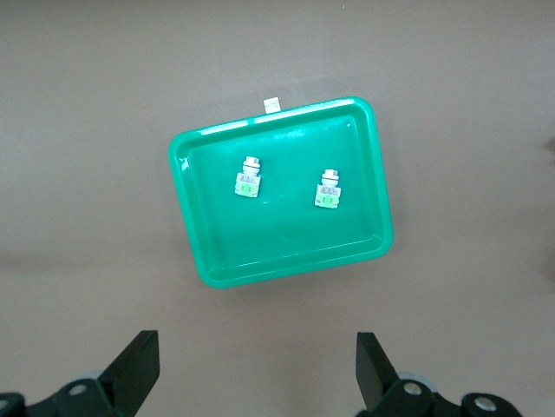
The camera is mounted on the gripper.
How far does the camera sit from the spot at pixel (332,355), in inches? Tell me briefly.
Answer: The spot at pixel (332,355) is at a depth of 24.4 in.
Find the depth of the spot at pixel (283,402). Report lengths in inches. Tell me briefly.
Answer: From the viewpoint of this photo, the spot at pixel (283,402) is 25.1 in away.
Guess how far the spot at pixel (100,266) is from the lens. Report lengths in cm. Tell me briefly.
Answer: Looking through the camera, the spot at pixel (100,266) is about 59.3 cm away.
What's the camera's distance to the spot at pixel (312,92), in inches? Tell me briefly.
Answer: The spot at pixel (312,92) appears at a camera distance of 21.4 in.
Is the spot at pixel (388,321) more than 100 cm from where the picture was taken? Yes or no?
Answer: No.
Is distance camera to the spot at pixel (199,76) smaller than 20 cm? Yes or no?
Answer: No.
